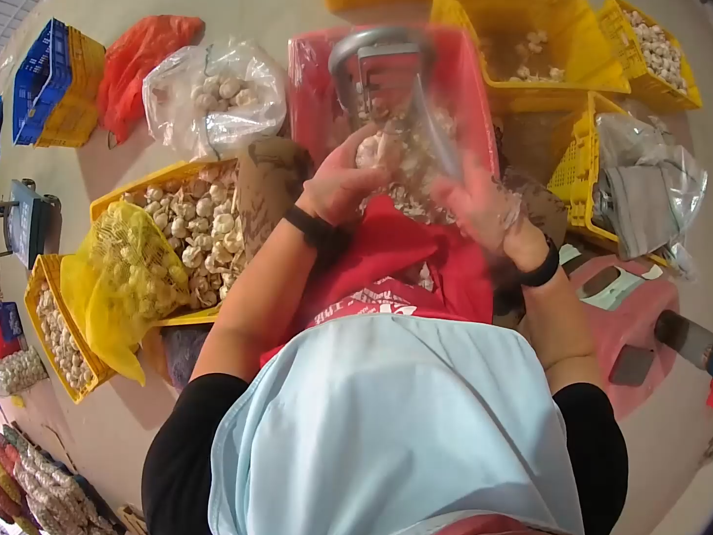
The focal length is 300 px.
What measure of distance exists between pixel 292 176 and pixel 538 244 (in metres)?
0.323

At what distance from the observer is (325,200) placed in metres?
0.344

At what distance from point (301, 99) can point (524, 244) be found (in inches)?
19.28

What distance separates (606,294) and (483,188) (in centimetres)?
50.5

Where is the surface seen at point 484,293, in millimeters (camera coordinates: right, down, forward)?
(213, 44, 467)

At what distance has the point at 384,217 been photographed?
19.16 inches

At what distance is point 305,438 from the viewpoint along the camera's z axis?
147mm

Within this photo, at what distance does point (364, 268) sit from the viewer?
1.371 ft

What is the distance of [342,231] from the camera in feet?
1.498

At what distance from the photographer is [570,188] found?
0.638 m

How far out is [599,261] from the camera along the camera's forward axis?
23.91 inches

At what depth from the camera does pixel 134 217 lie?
53.4 centimetres

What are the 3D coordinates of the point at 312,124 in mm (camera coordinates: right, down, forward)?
(-89, -298, 573)

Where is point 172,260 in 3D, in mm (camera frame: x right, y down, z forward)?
(-420, -14, 595)

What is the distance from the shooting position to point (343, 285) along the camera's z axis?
0.414 metres

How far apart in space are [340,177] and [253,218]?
14.1 centimetres

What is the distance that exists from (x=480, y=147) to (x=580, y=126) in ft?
1.131
